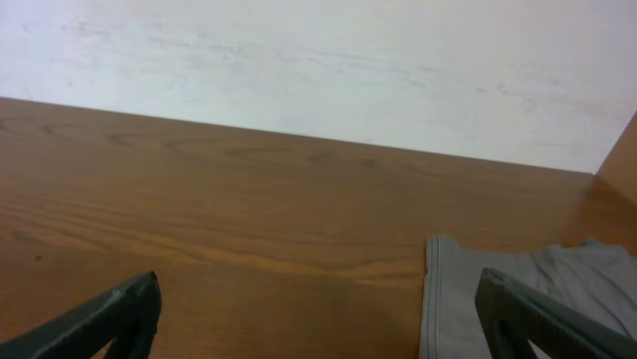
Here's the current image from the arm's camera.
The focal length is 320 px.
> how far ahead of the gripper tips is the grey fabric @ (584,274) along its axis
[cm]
Approximately 21.0 cm.
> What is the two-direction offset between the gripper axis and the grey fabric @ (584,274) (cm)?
29.8 cm right, 17.4 cm down.
